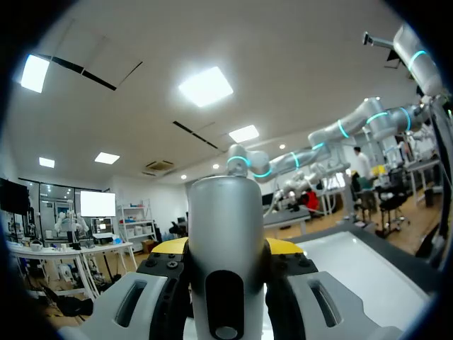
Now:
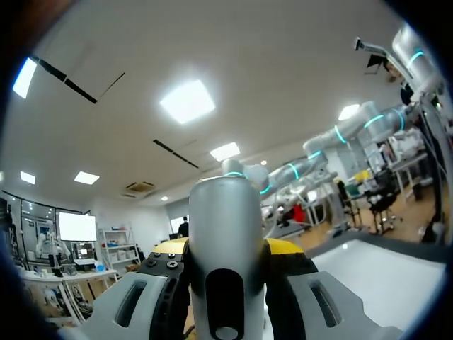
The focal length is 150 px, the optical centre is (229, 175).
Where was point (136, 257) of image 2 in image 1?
[153, 233]
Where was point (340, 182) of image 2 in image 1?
[355, 173]
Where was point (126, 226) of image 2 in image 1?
[144, 203]
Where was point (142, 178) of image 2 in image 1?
[162, 158]
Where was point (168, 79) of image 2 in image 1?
[185, 66]
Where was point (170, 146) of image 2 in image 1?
[189, 127]
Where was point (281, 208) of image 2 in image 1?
[292, 193]
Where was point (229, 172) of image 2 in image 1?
[234, 156]
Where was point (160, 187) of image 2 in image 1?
[179, 165]
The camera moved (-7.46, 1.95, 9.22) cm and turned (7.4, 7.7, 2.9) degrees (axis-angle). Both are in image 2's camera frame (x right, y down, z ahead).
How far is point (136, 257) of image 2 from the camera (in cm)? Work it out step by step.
Same point in image 1: (153, 233)
Lens distortion: too large to triangulate
Depth ≈ 346.3 cm
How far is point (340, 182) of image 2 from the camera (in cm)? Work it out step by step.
Same point in image 1: (355, 173)
Lens distortion: too large to triangulate
Depth ≈ 348.5 cm
